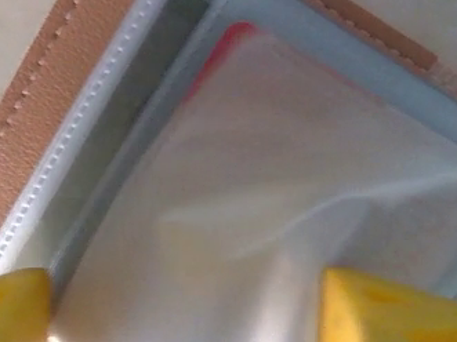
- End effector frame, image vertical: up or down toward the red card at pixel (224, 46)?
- up
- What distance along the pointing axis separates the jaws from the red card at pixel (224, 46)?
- approx. 1cm
